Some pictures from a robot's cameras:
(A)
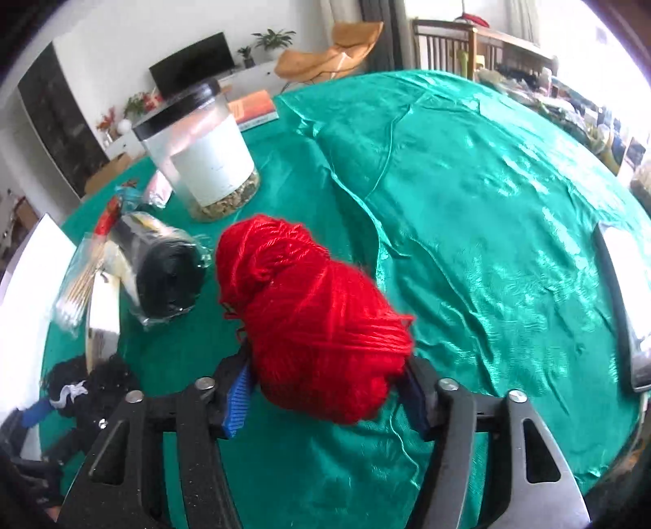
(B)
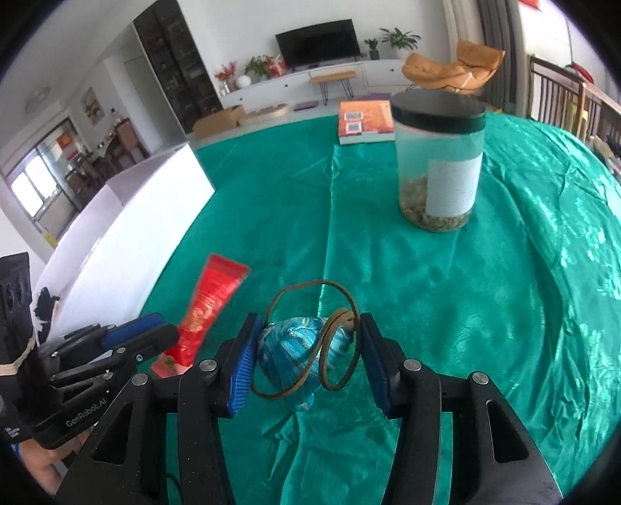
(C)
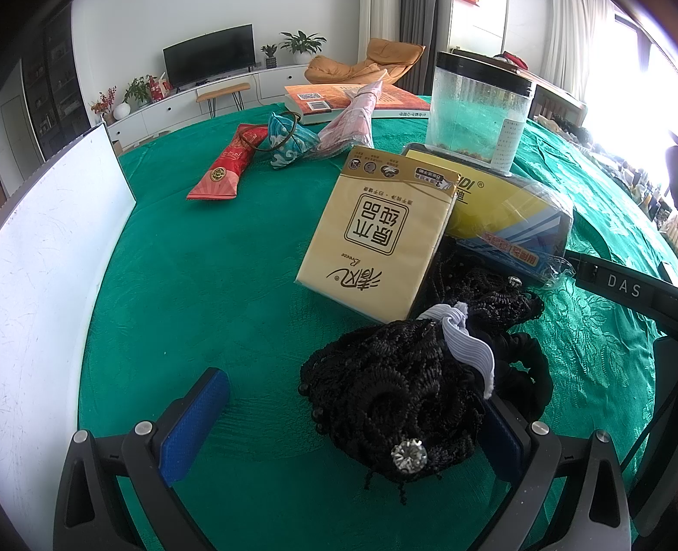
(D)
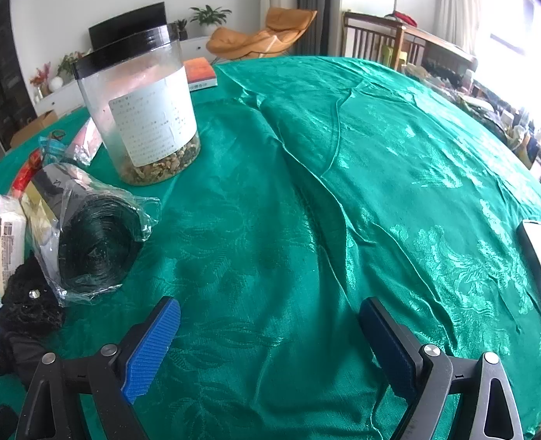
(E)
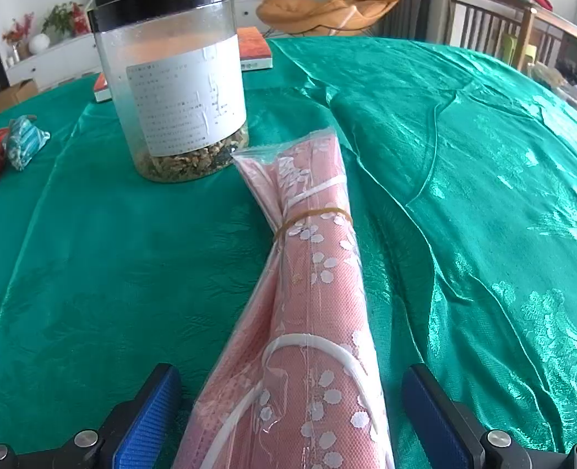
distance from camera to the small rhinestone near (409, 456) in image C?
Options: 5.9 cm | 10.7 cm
5.9 cm
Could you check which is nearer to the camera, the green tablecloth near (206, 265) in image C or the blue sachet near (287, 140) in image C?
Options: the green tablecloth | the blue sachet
the green tablecloth
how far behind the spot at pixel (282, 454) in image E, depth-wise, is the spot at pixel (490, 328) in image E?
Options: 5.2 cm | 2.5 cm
5.2 cm
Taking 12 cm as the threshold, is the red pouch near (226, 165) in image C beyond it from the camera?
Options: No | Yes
Yes
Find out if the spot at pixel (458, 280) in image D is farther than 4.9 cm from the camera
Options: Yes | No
Yes
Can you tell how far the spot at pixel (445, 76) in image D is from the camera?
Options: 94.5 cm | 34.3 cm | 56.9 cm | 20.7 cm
56.9 cm
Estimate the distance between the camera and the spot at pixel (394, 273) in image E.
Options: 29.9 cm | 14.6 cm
14.6 cm
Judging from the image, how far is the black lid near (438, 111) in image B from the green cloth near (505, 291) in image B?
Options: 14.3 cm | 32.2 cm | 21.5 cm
14.3 cm
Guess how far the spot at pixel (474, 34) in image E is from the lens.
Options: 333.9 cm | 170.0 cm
170.0 cm
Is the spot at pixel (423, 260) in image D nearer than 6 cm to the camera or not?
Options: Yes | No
No
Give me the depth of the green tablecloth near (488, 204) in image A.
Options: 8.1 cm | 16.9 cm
16.9 cm
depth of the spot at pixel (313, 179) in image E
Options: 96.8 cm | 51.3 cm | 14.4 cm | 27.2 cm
14.4 cm
